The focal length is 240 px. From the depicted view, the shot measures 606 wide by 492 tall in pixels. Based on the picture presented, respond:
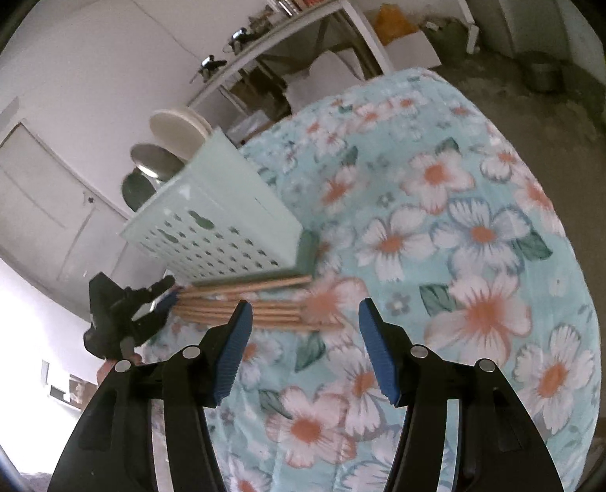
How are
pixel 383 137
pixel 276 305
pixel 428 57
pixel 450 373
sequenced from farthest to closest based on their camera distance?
pixel 428 57 → pixel 383 137 → pixel 276 305 → pixel 450 373

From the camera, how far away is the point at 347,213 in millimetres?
227

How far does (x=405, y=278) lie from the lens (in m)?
0.16

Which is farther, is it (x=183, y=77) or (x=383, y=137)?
(x=183, y=77)

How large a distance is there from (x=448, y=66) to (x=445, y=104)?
162.7 cm

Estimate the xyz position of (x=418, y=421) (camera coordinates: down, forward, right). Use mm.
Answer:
(46, 45, 30)

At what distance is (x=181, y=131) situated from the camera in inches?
5.83

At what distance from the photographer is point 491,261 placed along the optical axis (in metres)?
0.12

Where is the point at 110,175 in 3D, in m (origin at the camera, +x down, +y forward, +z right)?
(-0.530, 1.319, -1.449)

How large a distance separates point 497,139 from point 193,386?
0.958ft

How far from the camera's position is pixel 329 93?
1.27 m

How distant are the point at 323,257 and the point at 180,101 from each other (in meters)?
2.33

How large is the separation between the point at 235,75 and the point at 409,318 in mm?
2078

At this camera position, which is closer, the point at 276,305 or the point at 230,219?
the point at 230,219

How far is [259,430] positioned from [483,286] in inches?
7.81

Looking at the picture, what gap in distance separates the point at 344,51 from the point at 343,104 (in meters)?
1.26

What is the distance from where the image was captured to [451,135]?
192 millimetres

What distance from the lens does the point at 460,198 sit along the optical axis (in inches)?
6.23

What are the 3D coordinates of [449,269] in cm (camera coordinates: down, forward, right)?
(1.6, 14.3, 10.1)

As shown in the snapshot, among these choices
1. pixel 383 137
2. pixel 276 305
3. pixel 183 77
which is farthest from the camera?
pixel 183 77

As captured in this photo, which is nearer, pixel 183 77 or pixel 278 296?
pixel 278 296

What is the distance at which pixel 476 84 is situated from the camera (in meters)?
0.89

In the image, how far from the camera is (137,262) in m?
1.58
